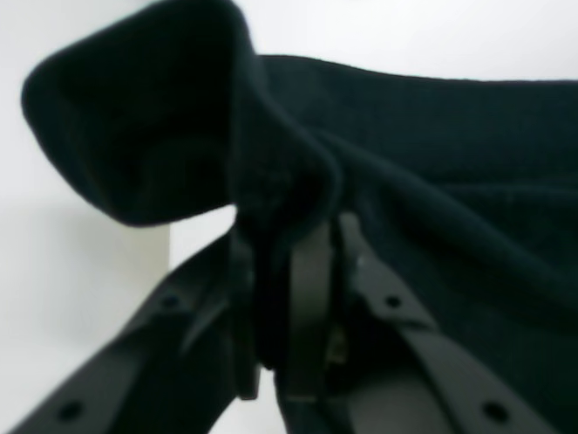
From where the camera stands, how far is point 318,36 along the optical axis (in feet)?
1.562

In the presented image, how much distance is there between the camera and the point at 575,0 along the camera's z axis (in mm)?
359

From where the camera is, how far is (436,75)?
0.402 meters

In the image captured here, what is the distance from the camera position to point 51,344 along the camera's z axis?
0.525 m

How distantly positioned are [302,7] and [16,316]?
17.28 inches

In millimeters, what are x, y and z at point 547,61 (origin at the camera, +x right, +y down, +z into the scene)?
(190, -113, 356)

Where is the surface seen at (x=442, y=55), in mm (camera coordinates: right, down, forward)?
(127, -133, 404)

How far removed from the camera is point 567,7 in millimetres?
361

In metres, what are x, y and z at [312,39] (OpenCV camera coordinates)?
(0.023, -0.172, 0.480)

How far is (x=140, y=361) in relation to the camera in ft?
0.227

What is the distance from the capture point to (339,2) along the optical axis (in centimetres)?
47.4

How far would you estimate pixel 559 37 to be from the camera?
35.7 cm

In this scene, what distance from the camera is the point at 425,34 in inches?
16.40
